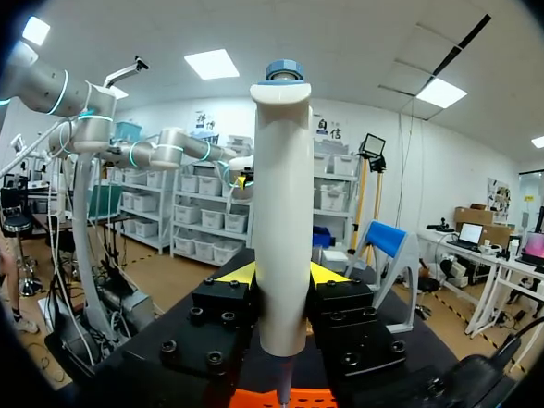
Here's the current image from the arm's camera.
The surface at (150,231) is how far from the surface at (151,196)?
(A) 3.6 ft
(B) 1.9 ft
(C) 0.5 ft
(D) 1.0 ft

(B) 1.9 ft

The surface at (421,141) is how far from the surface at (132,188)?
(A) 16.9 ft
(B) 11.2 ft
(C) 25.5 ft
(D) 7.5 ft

(A) 16.9 ft

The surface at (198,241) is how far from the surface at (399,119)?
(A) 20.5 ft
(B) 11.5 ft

(B) 11.5 ft

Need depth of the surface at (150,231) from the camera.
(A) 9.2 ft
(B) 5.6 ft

(A) 9.2 ft

